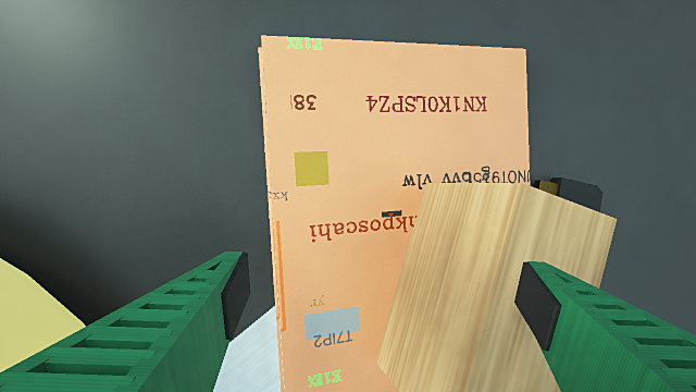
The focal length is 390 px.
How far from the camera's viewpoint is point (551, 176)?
0.217m

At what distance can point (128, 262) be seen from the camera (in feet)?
0.513

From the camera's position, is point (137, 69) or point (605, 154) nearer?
point (137, 69)

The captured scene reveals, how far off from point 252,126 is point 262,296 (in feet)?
0.242

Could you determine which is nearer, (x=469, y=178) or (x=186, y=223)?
(x=186, y=223)

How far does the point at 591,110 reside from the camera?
22.3 centimetres

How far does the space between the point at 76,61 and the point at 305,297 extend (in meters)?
0.126

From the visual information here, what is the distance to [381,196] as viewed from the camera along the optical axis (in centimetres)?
17.0

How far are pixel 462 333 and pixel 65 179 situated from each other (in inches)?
6.05

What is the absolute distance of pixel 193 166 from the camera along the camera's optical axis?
16.2 cm

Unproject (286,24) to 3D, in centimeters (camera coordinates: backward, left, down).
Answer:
(-17.1, 2.7, -7.5)

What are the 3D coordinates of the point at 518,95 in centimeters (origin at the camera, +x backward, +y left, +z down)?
(-18.9, -8.2, -4.8)

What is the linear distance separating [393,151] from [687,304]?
232 mm

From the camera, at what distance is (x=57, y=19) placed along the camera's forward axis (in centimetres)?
14.6

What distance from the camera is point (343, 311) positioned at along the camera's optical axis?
167 millimetres

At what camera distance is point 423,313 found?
0.486 feet

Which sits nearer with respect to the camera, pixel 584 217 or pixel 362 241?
pixel 584 217
